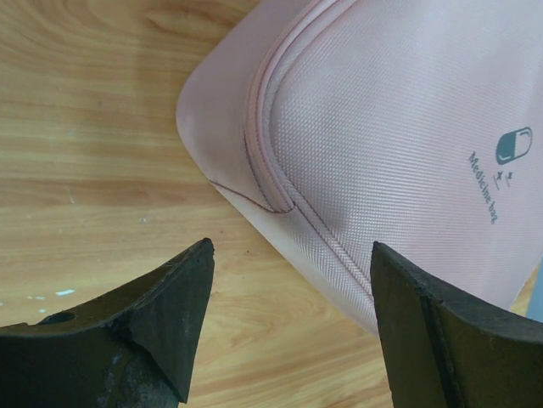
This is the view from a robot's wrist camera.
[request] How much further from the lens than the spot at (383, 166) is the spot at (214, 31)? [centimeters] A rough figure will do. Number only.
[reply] 5
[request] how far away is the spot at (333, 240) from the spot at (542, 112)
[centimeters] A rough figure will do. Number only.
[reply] 16
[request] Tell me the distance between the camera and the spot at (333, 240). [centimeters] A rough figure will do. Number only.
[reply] 16
